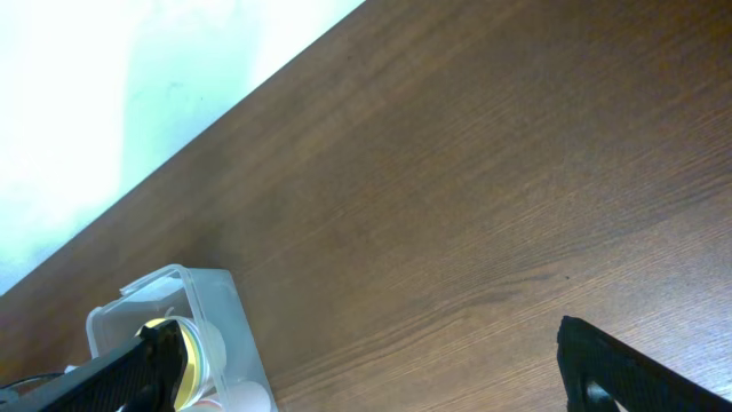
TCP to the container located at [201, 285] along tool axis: 0.302 m.
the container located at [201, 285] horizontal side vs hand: Left.
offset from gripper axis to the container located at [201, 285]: 0.202 m to the left; 0.210 m down.
